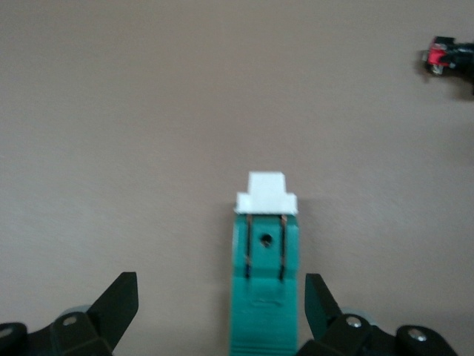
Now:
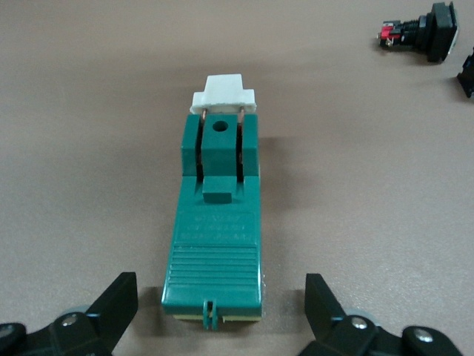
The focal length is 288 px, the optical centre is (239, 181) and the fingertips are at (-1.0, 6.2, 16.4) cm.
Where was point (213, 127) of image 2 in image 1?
[260, 239]
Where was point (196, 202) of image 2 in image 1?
[246, 304]
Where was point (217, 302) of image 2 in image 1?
out of view
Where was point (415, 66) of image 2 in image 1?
[459, 100]
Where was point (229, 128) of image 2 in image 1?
[274, 242]
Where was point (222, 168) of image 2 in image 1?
[267, 275]
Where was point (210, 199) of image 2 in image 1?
[258, 303]
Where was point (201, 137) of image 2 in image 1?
[248, 245]
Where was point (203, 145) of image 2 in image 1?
[252, 261]
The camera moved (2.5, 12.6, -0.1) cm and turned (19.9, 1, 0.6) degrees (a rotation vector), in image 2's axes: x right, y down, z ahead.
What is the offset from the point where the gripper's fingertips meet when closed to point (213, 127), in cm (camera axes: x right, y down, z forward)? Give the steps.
Match in image 1: (260, 239)
Lens distortion: small
Without the rotation = (260, 239) rotated by (-19.9, -1, -0.6) degrees = (259, 356)
Disparity in y = 356 - 127 = 229 px
Pixels from centre = 356 - 181 = 175 px
Depth = (focal length * move down - pixels from centre * move ahead) / disparity = (288 * 12.6 - 175 * (-0.1)) / 229 = (3628.8 - (-17.5)) / 229 = 3646.3 / 229 = 15.9 cm
Right of the camera = (x - centre x) * depth / focal length = (213 - 239) * 15.9 / 288 = -1.4 cm
Down from the camera = (y - centre y) * depth / focal length = (127 - 181) * 15.9 / 288 = -3.0 cm
From the fingertips = (right, down, depth) - fingertips = (-1.4, -3.0, 15.9) - (-1.0, 6.2, 16.4) = (-0.4, -9.2, -0.5) cm
Between the fingers? no
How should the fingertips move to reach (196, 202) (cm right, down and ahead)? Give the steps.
Match in image 1: (246, 304)
Lens distortion: small
Without the rotation = (246, 304) rotated by (-19.9, -1, -0.6) degrees = (244, 450)
Disparity in y = 450 - 202 = 248 px
Pixels from centre = 450 - 181 = 269 px
Depth = (focal length * move down - pixels from centre * move ahead) / disparity = (288 * 12.6 - 269 * (-0.1)) / 248 = (3628.8 - (-26.9)) / 248 = 3655.7 / 248 = 14.7 cm
Right of the camera = (x - centre x) * depth / focal length = (196 - 239) * 14.7 / 288 = -2.2 cm
Down from the camera = (y - centre y) * depth / focal length = (202 - 181) * 14.7 / 288 = 1.1 cm
From the fingertips = (right, down, depth) - fingertips = (-2.2, 1.1, 14.7) - (-1.0, 6.2, 16.4) = (-1.2, -5.1, -1.7) cm
Between the fingers? no
